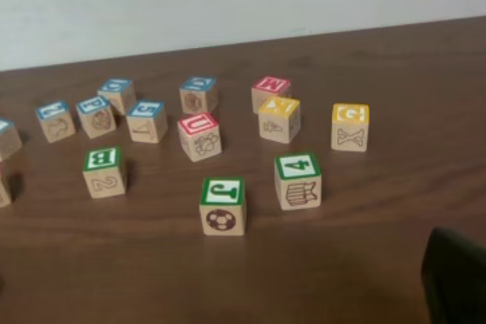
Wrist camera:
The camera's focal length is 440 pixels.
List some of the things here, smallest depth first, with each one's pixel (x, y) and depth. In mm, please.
1. wooden alphabet block: [222, 205], 306 mm
2. wooden alphabet block: [105, 174], 361 mm
3. wooden alphabet block: [350, 131], 374 mm
4. wooden alphabet block: [200, 135], 388 mm
5. wooden alphabet block: [279, 118], 394 mm
6. wooden alphabet block: [147, 119], 420 mm
7. wooden alphabet block: [267, 87], 435 mm
8. wooden alphabet block: [97, 119], 448 mm
9. wooden alphabet block: [198, 94], 449 mm
10. wooden alphabet block: [56, 122], 451 mm
11. wooden alphabet block: [119, 94], 471 mm

